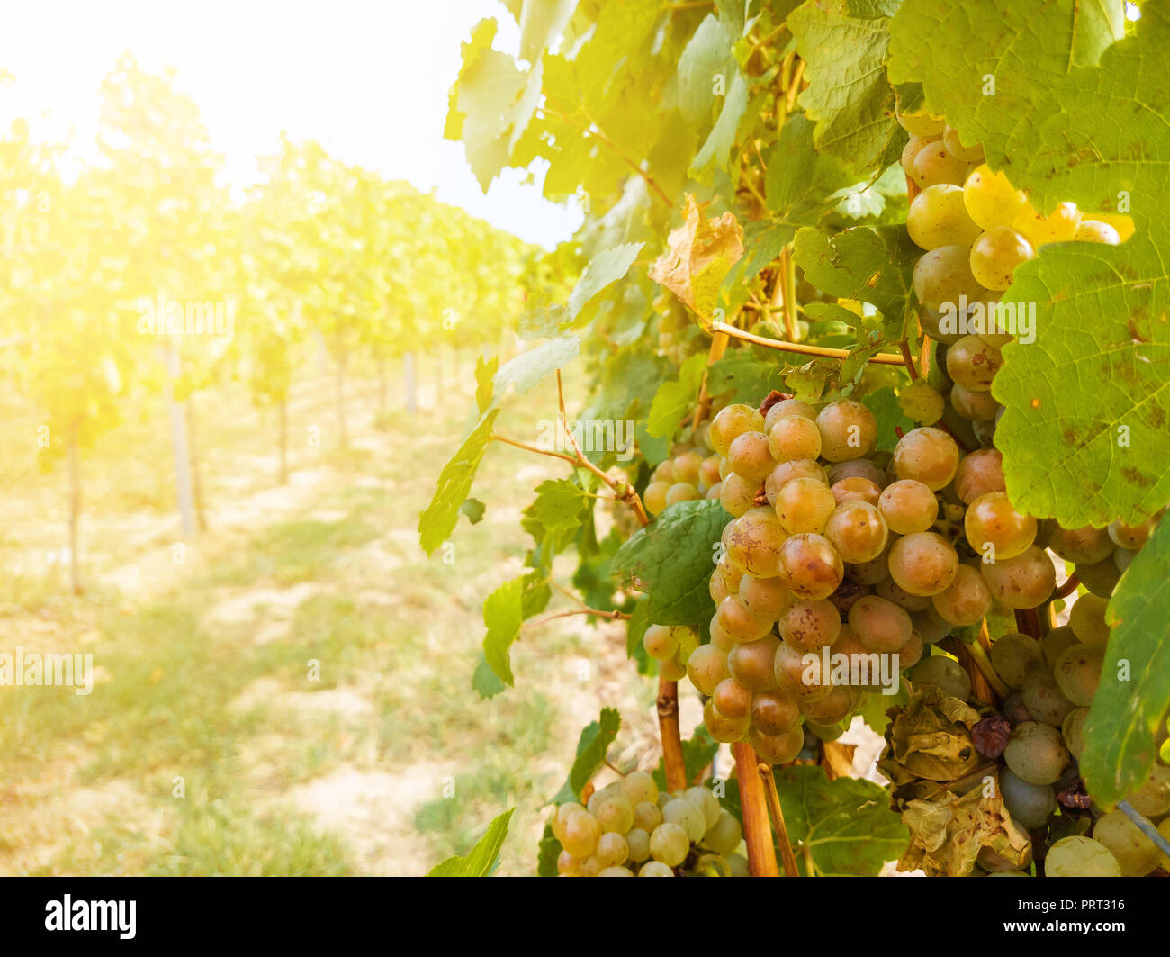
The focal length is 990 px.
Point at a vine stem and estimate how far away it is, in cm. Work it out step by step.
Location: (800, 346)
Edge pixels: (712, 329), (904, 364)
Size in the image = √((904 − 712)² + (364 − 329)²) = 195 px
Actual size ≈ 4.8 cm
Distance = focal length × actual size / size in the image = 990 × 4.8 / 195 = 24.4 cm
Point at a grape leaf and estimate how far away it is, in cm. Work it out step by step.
Location: (454, 485)
Edge pixels: (422, 550), (495, 409)
Size in the image = √((495 − 422)² + (550 − 409)²) = 159 px
Actual size ≈ 4.8 cm
Distance = focal length × actual size / size in the image = 990 × 4.8 / 159 = 29.9 cm
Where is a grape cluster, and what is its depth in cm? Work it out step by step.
Location: (648, 832)
Edge pixels: (553, 830), (742, 836)
Size in the image = √((742 − 553)² + (836 − 830)²) = 189 px
Actual size ≈ 6.1 cm
Distance = focal length × actual size / size in the image = 990 × 6.1 / 189 = 32.0 cm
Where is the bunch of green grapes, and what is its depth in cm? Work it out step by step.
Location: (976, 257)
Edge pixels: (943, 118), (987, 444)
Size in the image = √((987 − 943)² + (444 − 118)²) = 329 px
Actual size ≈ 6.8 cm
Distance = focal length × actual size / size in the image = 990 × 6.8 / 329 = 20.5 cm
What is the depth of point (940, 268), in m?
0.21
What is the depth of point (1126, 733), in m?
0.17
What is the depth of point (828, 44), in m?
0.24
